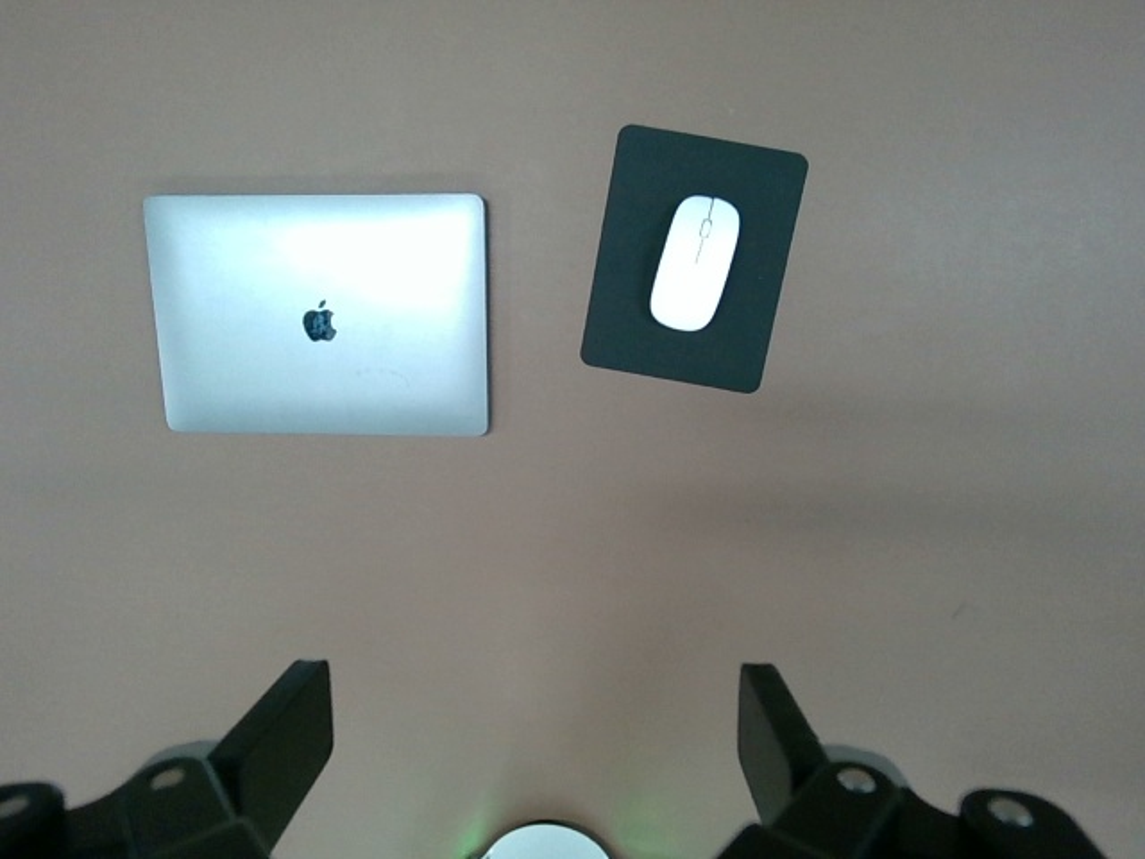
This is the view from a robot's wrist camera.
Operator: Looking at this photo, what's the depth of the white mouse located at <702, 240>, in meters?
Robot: Approx. 0.58 meters
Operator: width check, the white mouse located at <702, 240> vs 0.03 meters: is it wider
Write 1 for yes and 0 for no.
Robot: 1
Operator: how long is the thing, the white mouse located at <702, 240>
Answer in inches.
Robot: Approx. 4 inches
